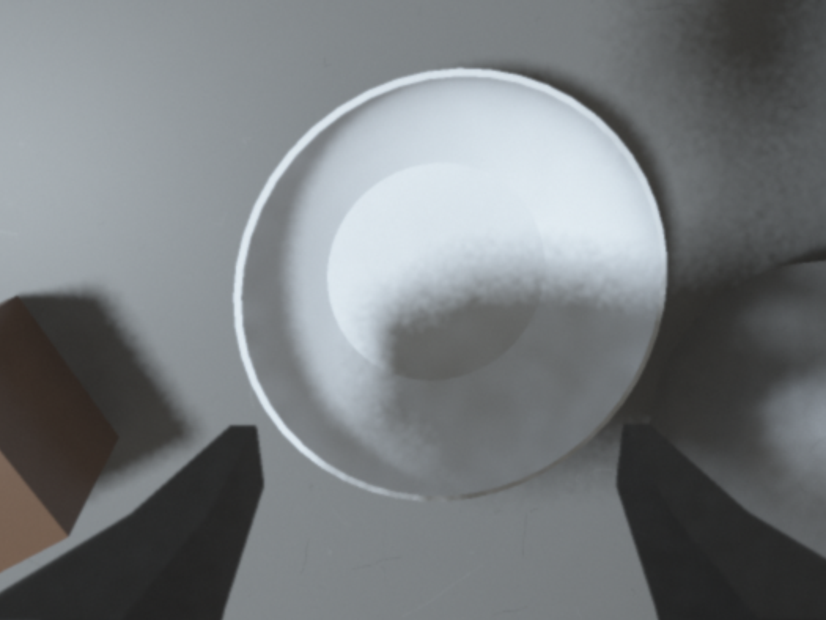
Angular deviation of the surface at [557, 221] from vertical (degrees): 56
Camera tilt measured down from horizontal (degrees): 70
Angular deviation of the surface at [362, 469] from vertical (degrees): 11
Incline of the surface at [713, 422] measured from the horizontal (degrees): 82
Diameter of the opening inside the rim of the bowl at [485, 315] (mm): 114
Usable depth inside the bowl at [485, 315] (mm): 31
